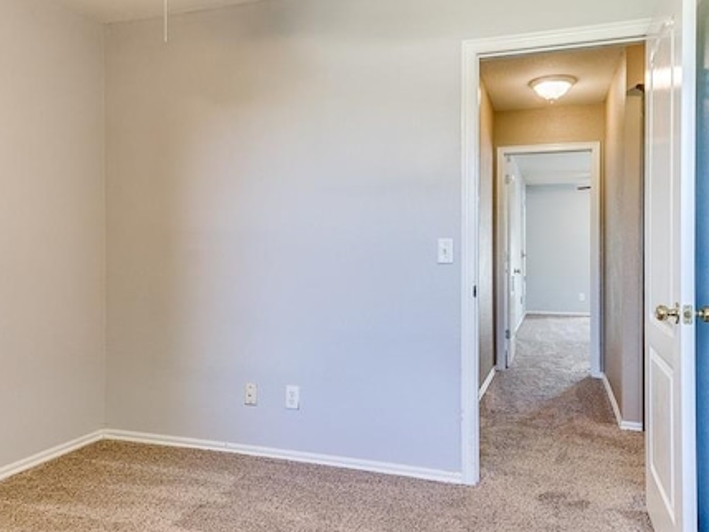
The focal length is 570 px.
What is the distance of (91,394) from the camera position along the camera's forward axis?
3.15 m

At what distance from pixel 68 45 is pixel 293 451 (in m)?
2.44

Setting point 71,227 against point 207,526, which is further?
point 71,227

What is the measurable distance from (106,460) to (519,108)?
14.1 ft

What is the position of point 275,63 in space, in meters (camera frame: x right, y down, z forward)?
(-0.41, -1.03, 2.91)

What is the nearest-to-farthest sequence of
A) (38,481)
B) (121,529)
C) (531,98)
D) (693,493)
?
(693,493) → (121,529) → (38,481) → (531,98)

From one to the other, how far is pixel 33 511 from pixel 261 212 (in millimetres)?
1666

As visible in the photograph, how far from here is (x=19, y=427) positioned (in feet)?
8.92

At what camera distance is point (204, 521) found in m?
2.19

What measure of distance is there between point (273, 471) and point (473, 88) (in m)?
2.03

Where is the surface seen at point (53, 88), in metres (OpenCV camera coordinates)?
(-1.55, -0.91, 2.91)

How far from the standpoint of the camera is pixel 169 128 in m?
3.11

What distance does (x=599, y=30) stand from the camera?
244 cm

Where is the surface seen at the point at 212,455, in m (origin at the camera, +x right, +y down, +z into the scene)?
(-0.75, 1.00, 2.94)

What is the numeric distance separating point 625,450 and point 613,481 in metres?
0.51

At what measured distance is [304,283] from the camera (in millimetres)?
2867

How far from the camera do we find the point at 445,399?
264 cm

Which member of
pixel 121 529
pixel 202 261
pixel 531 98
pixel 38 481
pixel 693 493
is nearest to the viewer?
pixel 693 493

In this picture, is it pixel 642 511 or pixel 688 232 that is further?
pixel 642 511

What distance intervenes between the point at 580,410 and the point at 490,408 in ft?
1.98

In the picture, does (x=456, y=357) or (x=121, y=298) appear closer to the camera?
(x=456, y=357)

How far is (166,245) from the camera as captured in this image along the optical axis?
312cm

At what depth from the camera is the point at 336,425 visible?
2.82 meters
